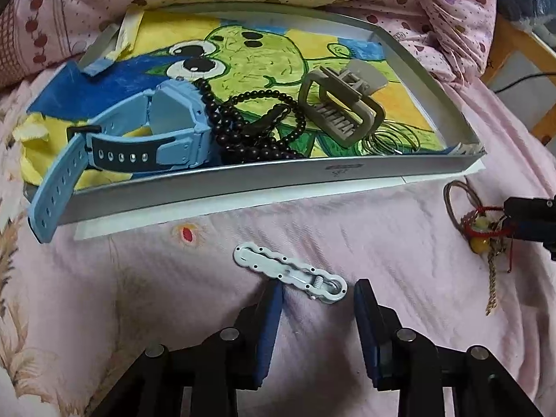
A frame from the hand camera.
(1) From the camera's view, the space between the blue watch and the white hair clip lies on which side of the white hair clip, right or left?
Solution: Left
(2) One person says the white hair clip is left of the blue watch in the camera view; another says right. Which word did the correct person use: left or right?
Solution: Right
